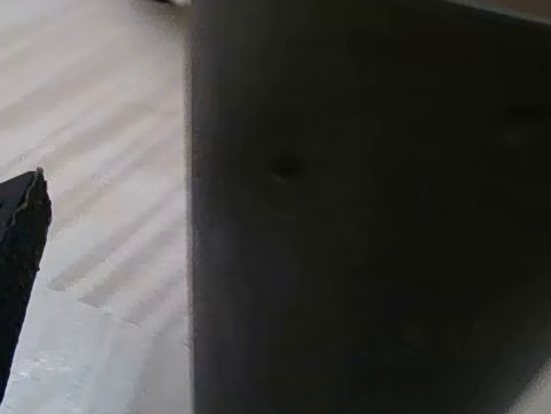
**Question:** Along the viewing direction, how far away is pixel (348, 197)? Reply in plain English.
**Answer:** It's about 8.8cm away.

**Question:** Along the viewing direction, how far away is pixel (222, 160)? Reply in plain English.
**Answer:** It's about 10.0cm away.

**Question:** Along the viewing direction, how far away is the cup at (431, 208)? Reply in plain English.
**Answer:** It's about 8.5cm away.

